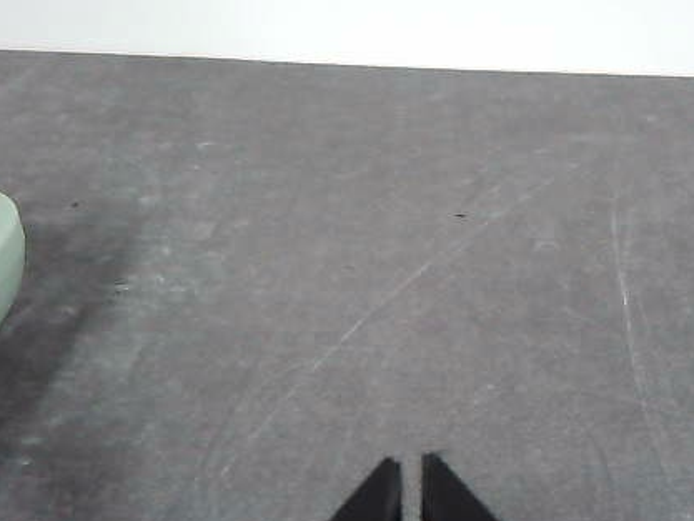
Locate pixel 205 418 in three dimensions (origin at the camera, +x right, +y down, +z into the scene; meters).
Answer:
(-0.056, 0.063, 0.300)

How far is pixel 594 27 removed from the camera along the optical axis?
2.188 ft

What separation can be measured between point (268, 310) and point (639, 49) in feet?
1.587

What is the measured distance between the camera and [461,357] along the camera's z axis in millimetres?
335

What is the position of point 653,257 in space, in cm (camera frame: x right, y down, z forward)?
(17.3, -0.2, 41.4)

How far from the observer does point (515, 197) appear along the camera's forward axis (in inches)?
18.72

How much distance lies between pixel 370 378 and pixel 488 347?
60 millimetres

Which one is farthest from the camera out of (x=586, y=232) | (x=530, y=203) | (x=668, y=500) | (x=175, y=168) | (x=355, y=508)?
(x=175, y=168)

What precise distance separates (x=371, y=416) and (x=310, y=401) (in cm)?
2.7

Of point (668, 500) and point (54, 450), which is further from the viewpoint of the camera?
point (54, 450)

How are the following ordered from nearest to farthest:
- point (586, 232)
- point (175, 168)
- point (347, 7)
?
point (586, 232), point (175, 168), point (347, 7)

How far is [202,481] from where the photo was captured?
27.2cm

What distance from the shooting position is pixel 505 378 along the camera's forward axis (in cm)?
32.2

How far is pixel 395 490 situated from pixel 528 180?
41.5 centimetres

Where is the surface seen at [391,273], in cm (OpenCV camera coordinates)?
(2.4, 0.7, 39.4)

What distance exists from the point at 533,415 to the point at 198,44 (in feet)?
1.683

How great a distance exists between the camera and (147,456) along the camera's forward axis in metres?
0.283

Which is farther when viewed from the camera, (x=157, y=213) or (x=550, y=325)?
(x=157, y=213)

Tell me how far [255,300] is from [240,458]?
10.5cm

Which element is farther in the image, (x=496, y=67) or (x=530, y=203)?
(x=496, y=67)

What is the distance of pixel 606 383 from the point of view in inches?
12.56

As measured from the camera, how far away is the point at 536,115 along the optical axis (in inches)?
23.73

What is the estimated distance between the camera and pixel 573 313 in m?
0.364
